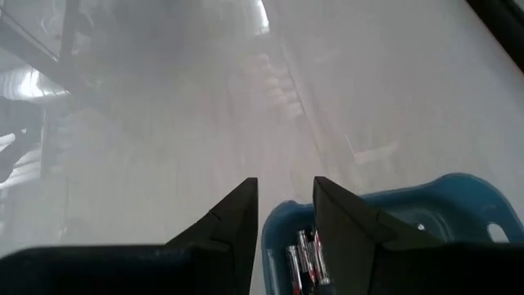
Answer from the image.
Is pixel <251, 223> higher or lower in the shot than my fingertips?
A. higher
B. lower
B.
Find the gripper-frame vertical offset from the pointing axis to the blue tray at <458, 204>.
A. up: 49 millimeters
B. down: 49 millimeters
B.
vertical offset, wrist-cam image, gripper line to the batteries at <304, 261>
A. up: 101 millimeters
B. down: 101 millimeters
B.
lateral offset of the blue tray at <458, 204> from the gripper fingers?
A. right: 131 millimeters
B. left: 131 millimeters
A.
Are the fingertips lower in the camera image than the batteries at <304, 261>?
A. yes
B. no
B.
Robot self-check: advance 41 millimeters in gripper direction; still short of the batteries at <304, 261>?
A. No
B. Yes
B.
